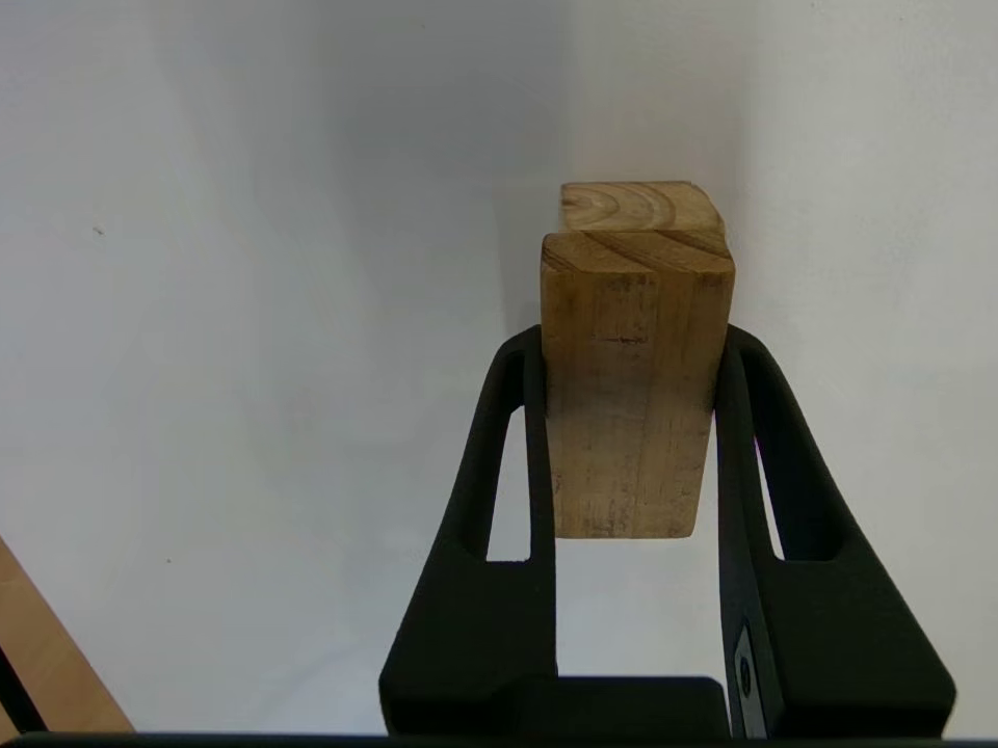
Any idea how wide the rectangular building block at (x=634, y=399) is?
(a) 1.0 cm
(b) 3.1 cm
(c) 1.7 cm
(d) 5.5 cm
b
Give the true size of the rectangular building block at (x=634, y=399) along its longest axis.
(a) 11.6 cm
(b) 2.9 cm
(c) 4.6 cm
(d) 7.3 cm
d
